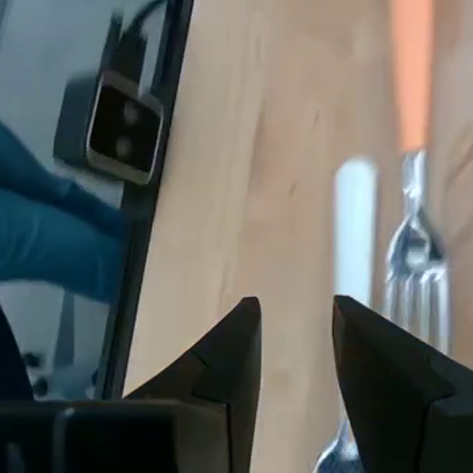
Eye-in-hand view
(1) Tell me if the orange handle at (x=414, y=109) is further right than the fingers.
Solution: Yes.
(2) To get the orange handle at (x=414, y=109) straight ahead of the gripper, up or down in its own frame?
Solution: Move the gripper up.
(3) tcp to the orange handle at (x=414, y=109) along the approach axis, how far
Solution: Around 8.6 centimeters to go.
